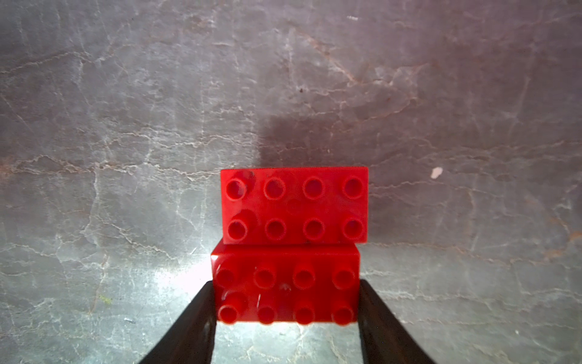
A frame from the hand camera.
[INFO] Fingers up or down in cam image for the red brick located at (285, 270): Up
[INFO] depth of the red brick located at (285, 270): 85 mm
